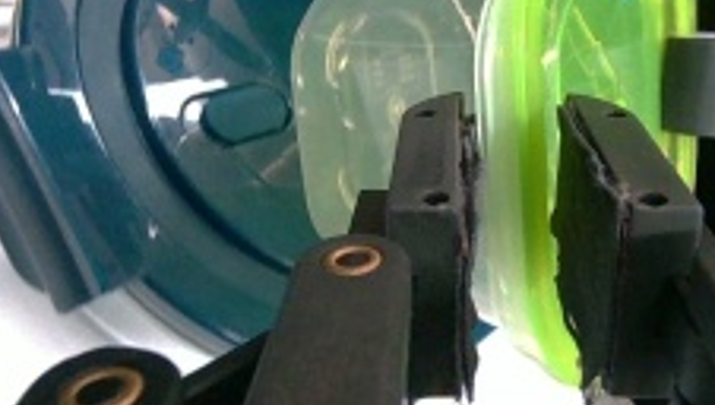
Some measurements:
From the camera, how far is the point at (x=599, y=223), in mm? 79 mm.
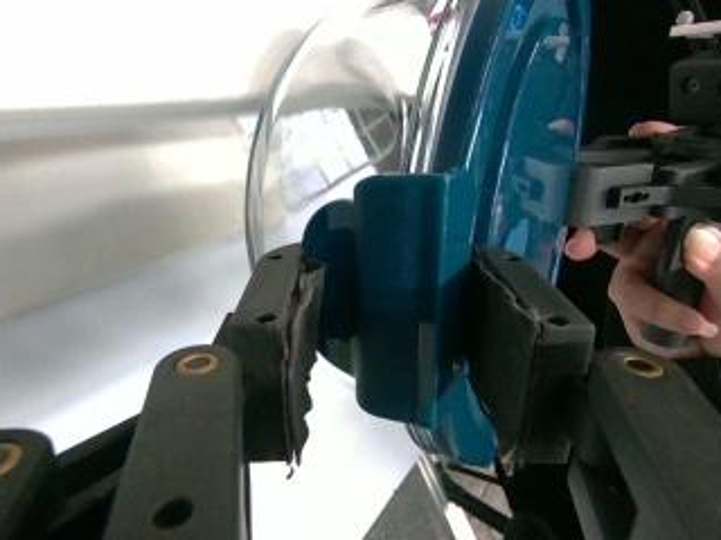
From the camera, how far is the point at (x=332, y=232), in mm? 103 mm.
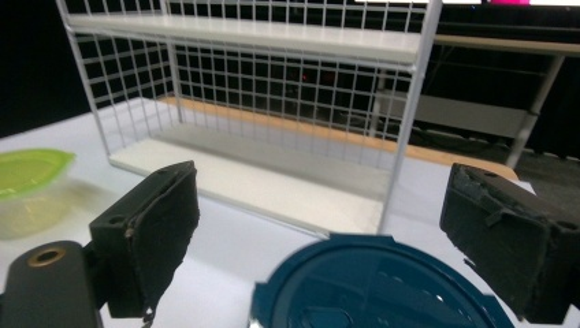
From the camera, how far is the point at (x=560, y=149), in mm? 1873 mm.
